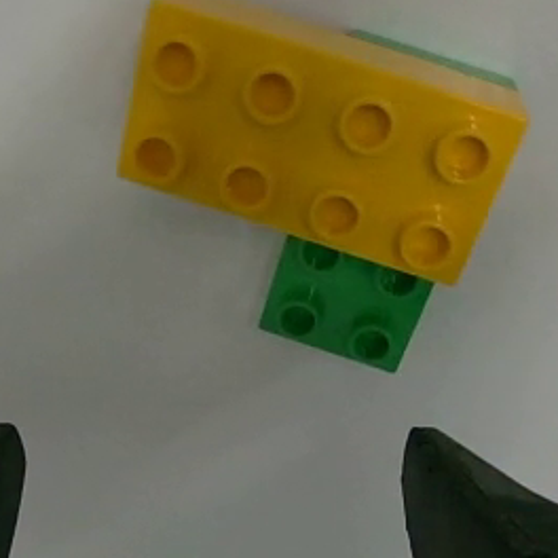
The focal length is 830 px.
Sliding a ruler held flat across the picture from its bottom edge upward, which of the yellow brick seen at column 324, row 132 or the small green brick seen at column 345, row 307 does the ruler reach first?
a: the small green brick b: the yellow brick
a
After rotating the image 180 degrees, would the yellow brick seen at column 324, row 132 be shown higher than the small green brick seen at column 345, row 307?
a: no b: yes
a
